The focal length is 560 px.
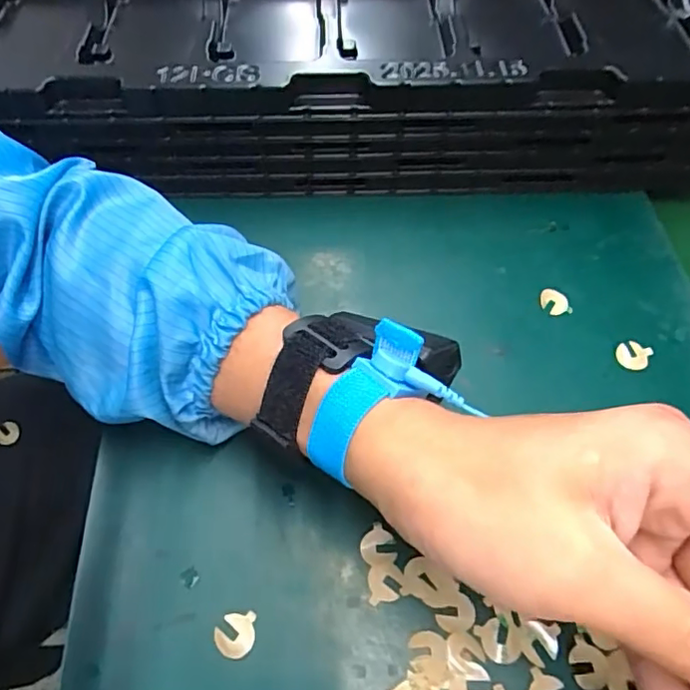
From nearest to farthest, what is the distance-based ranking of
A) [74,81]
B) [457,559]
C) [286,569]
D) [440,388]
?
[457,559], [440,388], [286,569], [74,81]

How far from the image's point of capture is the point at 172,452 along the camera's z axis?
0.968 feet

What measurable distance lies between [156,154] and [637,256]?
0.327m

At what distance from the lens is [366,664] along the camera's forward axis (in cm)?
25.3

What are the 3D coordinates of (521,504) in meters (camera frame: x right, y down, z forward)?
(0.054, 0.049, 0.178)

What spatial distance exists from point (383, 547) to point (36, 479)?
0.299 m

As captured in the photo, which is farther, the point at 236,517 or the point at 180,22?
the point at 180,22

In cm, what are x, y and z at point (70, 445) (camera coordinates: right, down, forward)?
(-21.7, 7.9, 43.4)

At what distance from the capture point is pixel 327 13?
1.274 ft

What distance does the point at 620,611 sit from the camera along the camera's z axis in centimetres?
16.4

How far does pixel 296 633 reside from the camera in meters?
0.258

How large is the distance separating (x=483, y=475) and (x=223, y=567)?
14.8 cm

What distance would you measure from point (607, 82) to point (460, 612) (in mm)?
312

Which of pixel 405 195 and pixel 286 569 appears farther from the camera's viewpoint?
pixel 405 195

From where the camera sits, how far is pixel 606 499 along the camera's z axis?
17.9 cm

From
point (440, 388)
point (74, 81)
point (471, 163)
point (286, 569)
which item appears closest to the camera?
point (440, 388)

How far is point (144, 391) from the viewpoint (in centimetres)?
25.5

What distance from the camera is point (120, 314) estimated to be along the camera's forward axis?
10.62 inches

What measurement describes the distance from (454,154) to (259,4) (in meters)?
0.196

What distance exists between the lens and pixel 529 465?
0.183 meters

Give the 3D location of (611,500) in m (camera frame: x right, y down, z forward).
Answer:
(0.082, 0.047, 0.179)

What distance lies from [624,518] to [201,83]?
31.4cm

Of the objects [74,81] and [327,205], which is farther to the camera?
[327,205]
